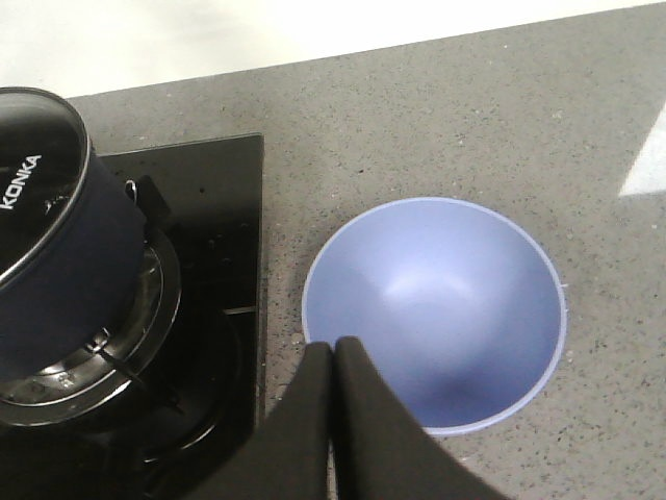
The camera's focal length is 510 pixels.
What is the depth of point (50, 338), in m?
0.283
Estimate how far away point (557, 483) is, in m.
0.302
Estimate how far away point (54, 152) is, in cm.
28.8
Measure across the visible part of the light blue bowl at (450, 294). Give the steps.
Physical size ≈ 14.9 cm
Edge pixels: (341, 229), (545, 383)
Size in pixels = sqrt((545 - 341)^2 + (383 - 229)^2) = 256 px
